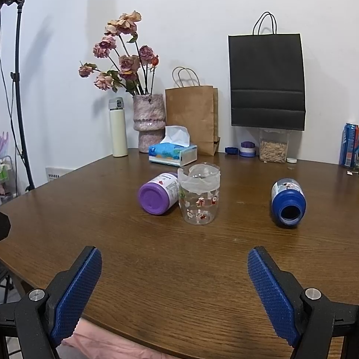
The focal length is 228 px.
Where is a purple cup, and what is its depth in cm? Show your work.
Pixel: (157, 192)
Opposite edges: (151, 179), (170, 208)
Span in the image = √((170 - 151)² + (208 - 179)²) = 35 px
True span ≈ 6.2 cm
Depth = focal length · true span / span in the image = 228 · 6.2 / 35 = 40.4 cm
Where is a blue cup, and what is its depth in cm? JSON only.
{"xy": [288, 203], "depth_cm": 33.6}
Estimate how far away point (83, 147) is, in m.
1.196
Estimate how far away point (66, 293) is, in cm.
7.3
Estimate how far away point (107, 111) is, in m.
1.052
